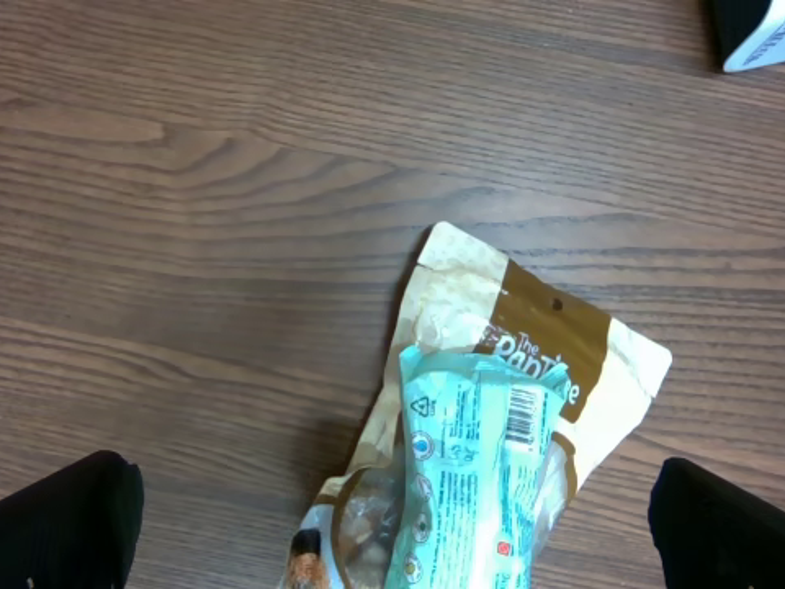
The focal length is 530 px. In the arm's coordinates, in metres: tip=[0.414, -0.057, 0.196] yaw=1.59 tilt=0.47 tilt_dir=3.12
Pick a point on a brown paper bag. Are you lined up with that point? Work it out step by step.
Brown paper bag: pixel (556, 354)
Going straight down, the gripper lands at: (377, 361)
Gap right in the image ≈ 0.089 m
Gap up in the image ≈ 0.009 m
Image right, in the arm's axes = (cos(yaw), sin(yaw)) = (cos(1.59), sin(1.59)) = (-0.019, 1.000)
Image up, in the arm's axes = (-sin(yaw), cos(yaw)) = (-1.000, -0.019)
Move = gap right × image right + gap up × image up = 0.089 × (-0.019, 1.000) + 0.009 × (-1.000, -0.019) = (-0.011, 0.089) m
Target = tip + move = (0.414, -0.057) + (-0.011, 0.089) = (0.403, 0.032) m
Distance to move = √((-0.011)² + 0.089²) = 0.090 m
Lined up (within 0.02 m)? 0.090 ≥ 0.02, so no
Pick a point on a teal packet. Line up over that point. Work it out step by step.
Teal packet: pixel (479, 475)
Going straight down, the gripper lands at: (377, 361)
Gap right in the image ≈ 0.046 m
Gap up in the image ≈ -0.043 m
Image right, in the arm's axes = (cos(yaw), sin(yaw)) = (cos(1.59), sin(1.59)) = (-0.019, 1.000)
Image up, in the arm's axes = (-sin(yaw), cos(yaw)) = (-1.000, -0.019)
Move = gap right × image right + gap up × image up = 0.046 × (-0.019, 1.000) + (-0.043) × (-1.000, -0.019) = (0.042, 0.047) m
Target = tip + move = (0.414, -0.057) + (0.042, 0.047) = (0.456, -0.010) m
Distance to move = √(0.042² + 0.047²) = 0.063 m
Lined up before the move (within 0.02 m)? 0.063 ≥ 0.02, so no
